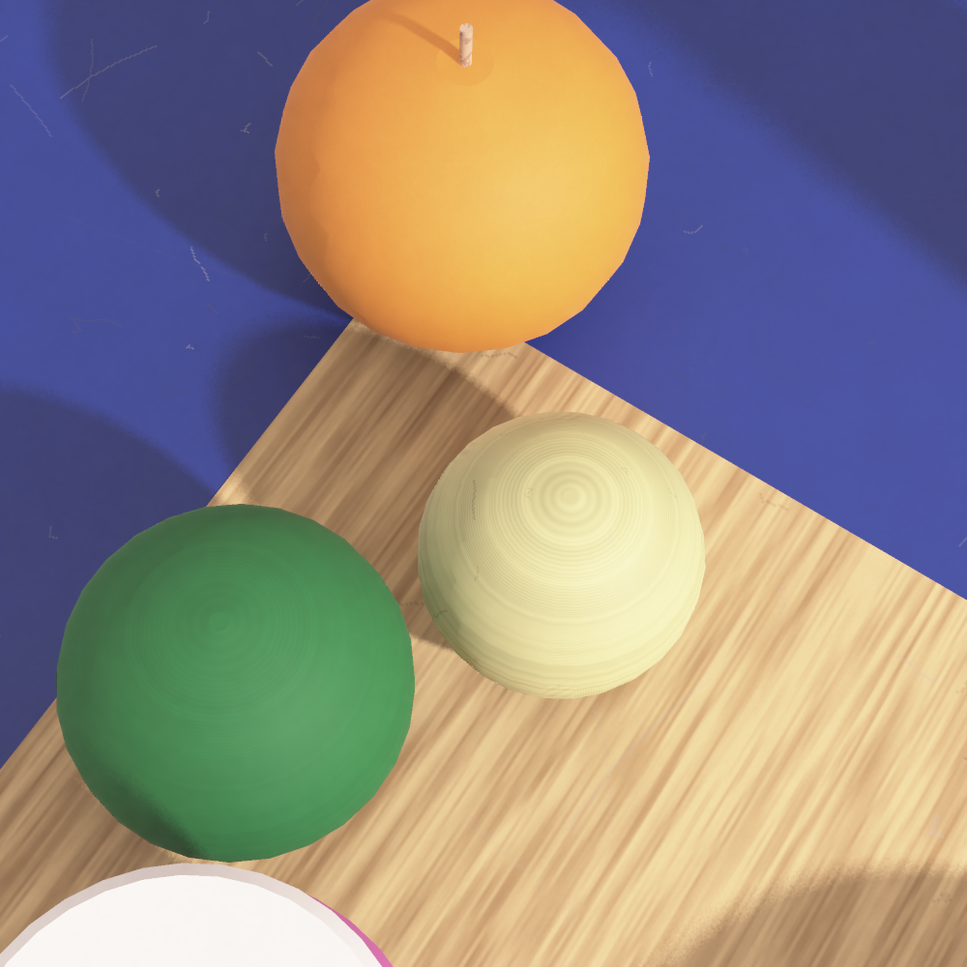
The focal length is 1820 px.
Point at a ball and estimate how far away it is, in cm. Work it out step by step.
Location: (561, 554)
Opposite edges: (418, 555), (704, 555)
Size in pixels = 704 - 418 = 286 px
Physical size: about 5.5 cm
Depth = focal length * physical size / size in pixels = 1820 * 5.5 / 286 = 35.0 cm
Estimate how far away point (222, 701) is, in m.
0.31
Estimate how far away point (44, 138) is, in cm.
43.1
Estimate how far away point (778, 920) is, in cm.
36.1
